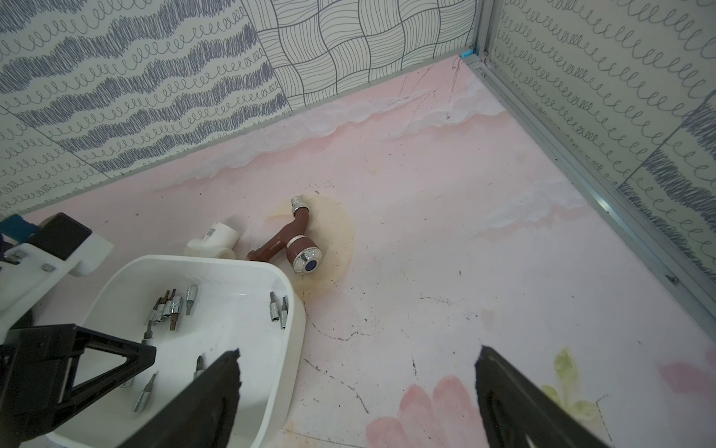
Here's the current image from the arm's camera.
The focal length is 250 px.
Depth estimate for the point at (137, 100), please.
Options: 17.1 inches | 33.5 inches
17.1 inches

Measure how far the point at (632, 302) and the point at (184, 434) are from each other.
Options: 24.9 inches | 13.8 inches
13.8 inches

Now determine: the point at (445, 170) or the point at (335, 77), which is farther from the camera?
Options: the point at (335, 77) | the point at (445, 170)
the point at (335, 77)

